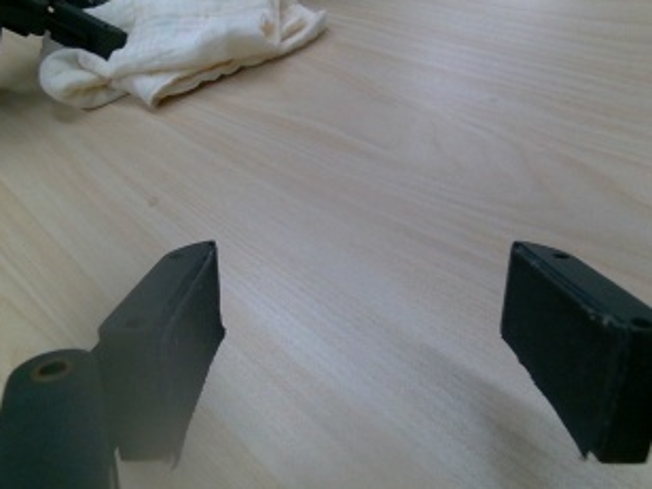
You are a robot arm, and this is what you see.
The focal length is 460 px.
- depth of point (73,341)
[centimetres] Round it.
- 17 cm.
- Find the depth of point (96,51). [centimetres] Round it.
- 27 cm.
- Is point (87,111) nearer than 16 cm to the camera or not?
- No.
